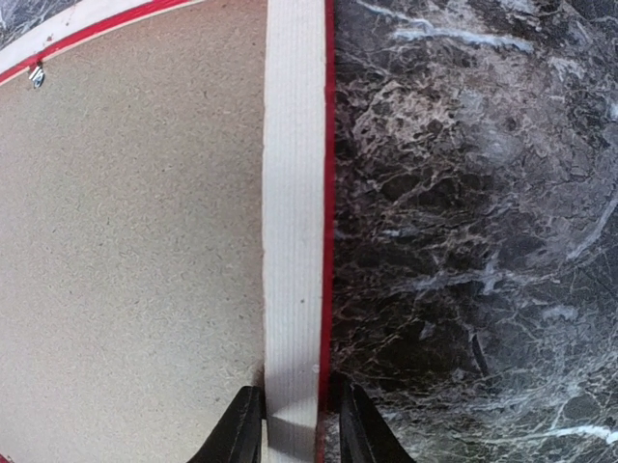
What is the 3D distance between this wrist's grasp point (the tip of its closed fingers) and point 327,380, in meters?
0.01

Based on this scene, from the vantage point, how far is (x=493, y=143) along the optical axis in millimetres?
85

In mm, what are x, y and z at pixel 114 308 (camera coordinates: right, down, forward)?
(-70, 29, 109)

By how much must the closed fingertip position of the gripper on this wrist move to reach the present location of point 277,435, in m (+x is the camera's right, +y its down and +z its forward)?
(-0.008, 0.018, 0.005)

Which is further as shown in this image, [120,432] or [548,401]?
[120,432]

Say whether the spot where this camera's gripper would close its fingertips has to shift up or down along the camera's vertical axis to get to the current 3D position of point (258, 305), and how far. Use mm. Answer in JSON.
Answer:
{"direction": "up", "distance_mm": 30}

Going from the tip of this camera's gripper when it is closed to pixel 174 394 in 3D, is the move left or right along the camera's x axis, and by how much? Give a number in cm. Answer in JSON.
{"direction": "left", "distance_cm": 4.8}

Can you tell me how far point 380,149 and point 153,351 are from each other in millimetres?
104

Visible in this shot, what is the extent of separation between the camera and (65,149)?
10.8 centimetres

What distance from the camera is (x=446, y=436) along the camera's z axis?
0.315 feet

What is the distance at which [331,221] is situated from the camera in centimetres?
9.4

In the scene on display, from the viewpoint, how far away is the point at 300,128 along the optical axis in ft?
0.29

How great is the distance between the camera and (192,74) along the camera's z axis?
0.313 feet

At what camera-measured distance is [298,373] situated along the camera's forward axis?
94 millimetres

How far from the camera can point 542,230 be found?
8.4cm

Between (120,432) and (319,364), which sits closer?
(319,364)

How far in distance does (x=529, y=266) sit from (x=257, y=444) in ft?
0.33

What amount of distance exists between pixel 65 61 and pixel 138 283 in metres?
0.10

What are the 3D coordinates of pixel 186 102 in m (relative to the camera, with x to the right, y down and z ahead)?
(-0.036, -0.042, 0.097)

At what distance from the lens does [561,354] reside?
84mm

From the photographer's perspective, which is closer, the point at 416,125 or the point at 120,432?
the point at 416,125

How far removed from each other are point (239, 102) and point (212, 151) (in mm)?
17

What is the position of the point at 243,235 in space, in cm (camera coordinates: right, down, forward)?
(-1.7, 0.1, 9.7)
